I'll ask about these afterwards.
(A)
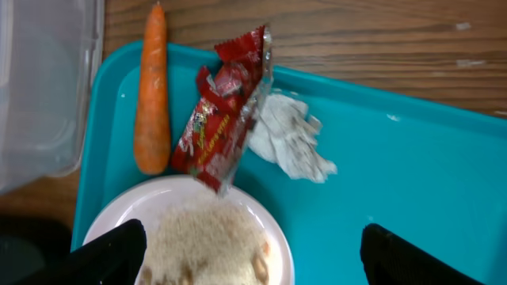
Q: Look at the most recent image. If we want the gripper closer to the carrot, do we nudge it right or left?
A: left
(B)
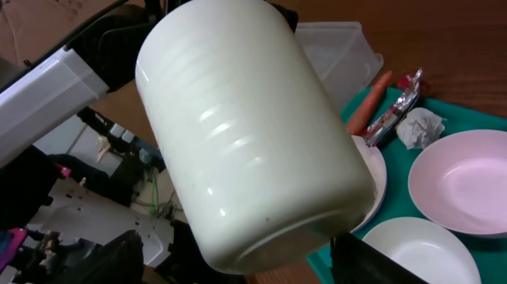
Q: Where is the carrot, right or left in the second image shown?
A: right
